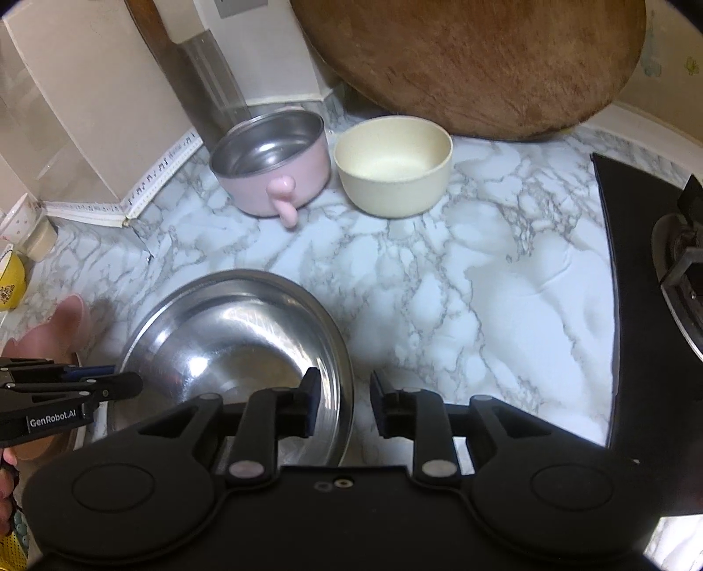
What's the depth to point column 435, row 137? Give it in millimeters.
295 millimetres from the camera.
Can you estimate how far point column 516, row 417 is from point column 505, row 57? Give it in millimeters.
They're about 356 millimetres apart.
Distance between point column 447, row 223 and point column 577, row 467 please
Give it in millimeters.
Around 273 millimetres, point to point.
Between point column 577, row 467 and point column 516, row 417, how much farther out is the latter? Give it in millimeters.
Looks like 28 millimetres.
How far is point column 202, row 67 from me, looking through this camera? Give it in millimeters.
I'd estimate 317 millimetres.
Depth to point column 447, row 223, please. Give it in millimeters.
It's roughly 295 millimetres from the lens.
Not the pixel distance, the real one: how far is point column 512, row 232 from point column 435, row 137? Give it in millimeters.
Approximately 123 millimetres.
